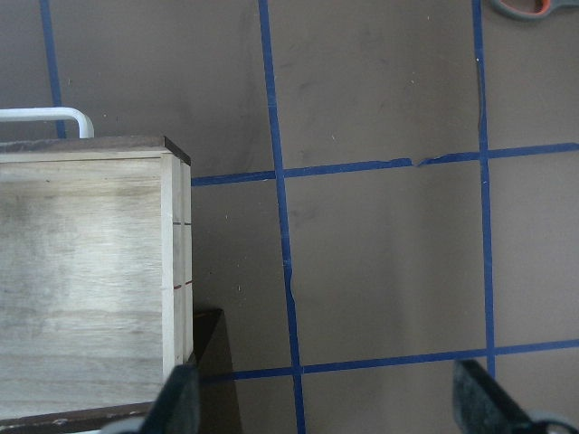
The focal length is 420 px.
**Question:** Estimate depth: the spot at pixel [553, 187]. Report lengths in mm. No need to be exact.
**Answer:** 490

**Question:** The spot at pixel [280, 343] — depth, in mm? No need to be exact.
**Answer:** 509

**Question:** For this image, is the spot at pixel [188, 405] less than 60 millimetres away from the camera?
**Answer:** no

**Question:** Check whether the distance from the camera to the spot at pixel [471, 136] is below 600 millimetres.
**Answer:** yes

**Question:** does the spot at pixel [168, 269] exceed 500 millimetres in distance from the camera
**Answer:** no

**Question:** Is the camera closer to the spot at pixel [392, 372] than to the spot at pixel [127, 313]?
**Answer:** no

